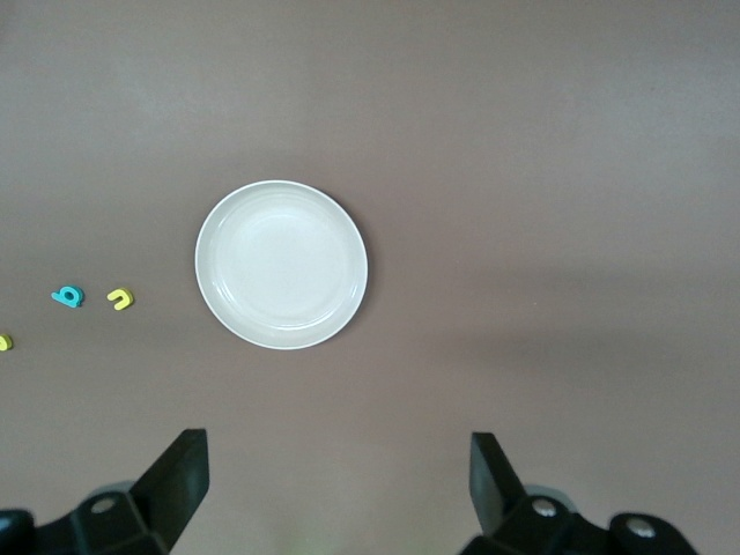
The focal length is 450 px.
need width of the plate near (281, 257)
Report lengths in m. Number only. 0.198
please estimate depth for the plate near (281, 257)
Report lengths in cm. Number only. 53.2
